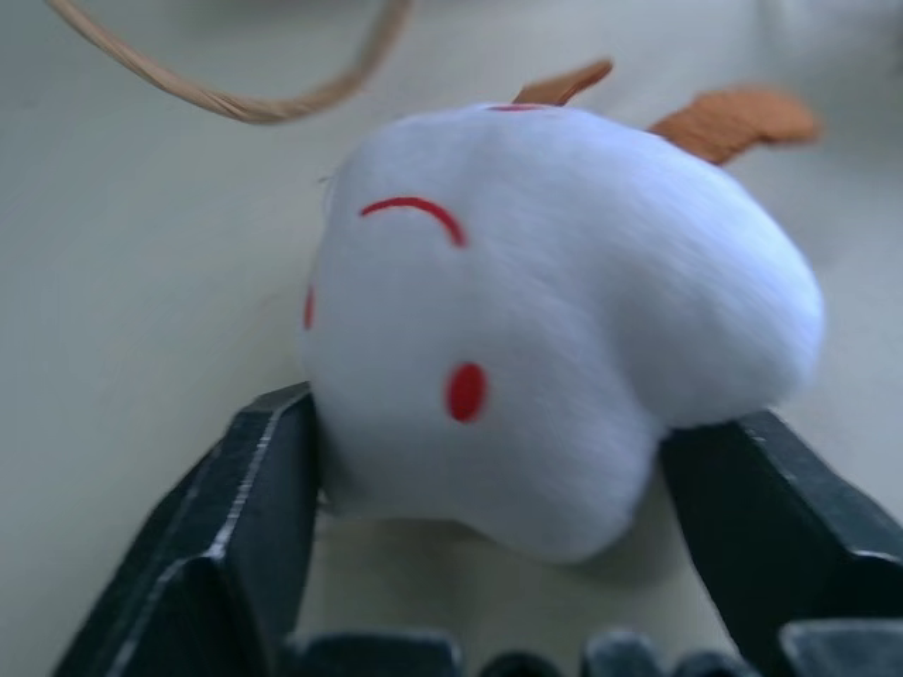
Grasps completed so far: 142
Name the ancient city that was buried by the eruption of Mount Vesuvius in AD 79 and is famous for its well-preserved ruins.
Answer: The city was Pompeii.
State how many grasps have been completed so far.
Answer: So far, 142 grasps have been completed.
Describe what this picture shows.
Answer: A dark gripper holds a soft white plush toy with red markings and brown felt pieces above a pale surface, with a tan cord nearby.
Teleop here, how wide is the white toy at (550, 303) so I can set the jaws? Report lengths in millimeters.
Answer: 71 millimeters
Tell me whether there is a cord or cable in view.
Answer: Yes, a tan cord is visible near the top.
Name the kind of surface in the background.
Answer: A plain, pale surface
